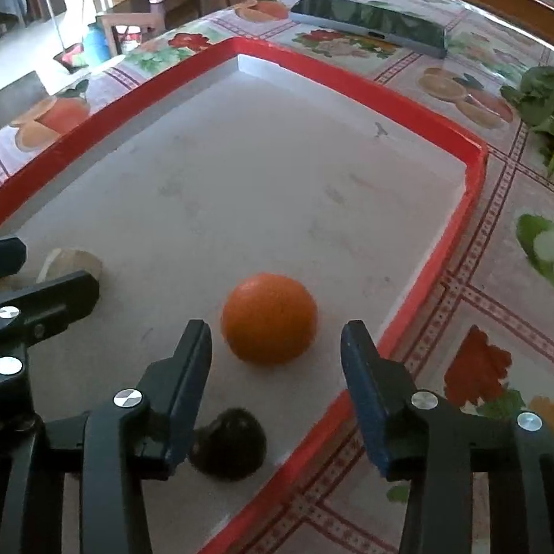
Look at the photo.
Q1. To drag a cursor across this photo from the dark fruit at x=229, y=449 to the phone, which way would you move the mouse, left or right?
A1. right

Q2. Imagine walking toward the camera from a point far beyond both objects along its line of sight. Which would you reach second, the dark fruit at x=229, y=449 or the phone?
A2. the dark fruit

Q3. If you cut the photo vertically between the dark fruit at x=229, y=449 and the phone, would the phone be on the left-hand piece?
A3. no

Q4. A horizontal line sweeps down the photo from the top edge. Which of the dark fruit at x=229, y=449 or the orange at x=269, y=315 does it touch first?
A4. the orange

Q5. Reading the photo as a north-up map, which of the dark fruit at x=229, y=449 or the orange at x=269, y=315 would you reach first when walking in from its northern edge?
A5. the orange

